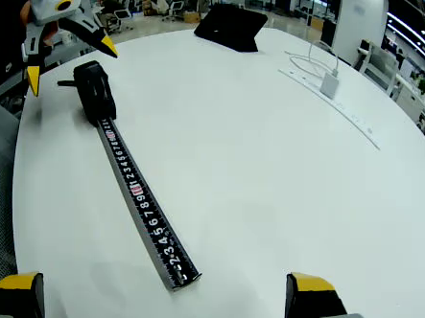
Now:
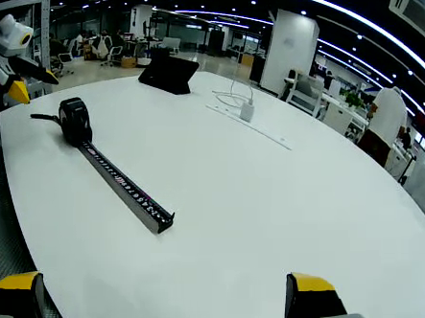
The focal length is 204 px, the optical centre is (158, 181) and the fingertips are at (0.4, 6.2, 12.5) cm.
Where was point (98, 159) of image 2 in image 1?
[113, 144]
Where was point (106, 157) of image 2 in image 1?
[124, 141]
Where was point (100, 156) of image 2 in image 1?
[118, 140]
